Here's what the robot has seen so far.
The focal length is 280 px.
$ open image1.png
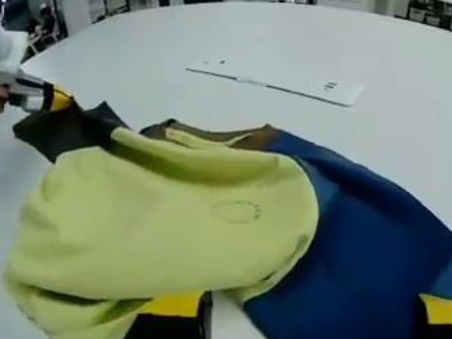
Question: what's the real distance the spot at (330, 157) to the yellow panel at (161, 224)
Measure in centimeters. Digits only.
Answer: 14.3

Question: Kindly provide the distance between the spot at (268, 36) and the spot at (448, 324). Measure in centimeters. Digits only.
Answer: 59.9

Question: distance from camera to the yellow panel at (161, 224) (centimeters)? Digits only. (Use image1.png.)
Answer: 18.4

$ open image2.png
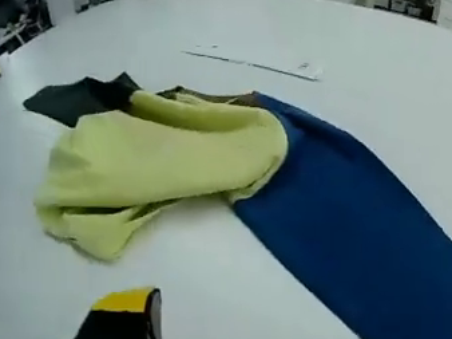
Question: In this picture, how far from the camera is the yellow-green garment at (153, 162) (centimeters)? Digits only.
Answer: 25.8

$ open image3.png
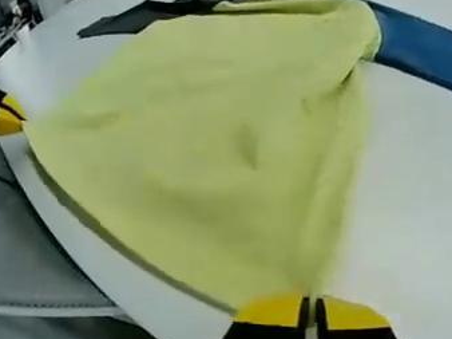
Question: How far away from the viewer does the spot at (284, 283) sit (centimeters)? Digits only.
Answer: 12.2

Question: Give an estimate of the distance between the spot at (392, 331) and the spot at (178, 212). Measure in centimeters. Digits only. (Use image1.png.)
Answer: 15.4

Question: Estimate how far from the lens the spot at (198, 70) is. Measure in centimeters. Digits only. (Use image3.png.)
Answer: 26.3

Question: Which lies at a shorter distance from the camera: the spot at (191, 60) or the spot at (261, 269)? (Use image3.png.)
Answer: spot at (261, 269)

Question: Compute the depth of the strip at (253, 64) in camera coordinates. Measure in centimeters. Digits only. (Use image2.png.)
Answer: 44.8

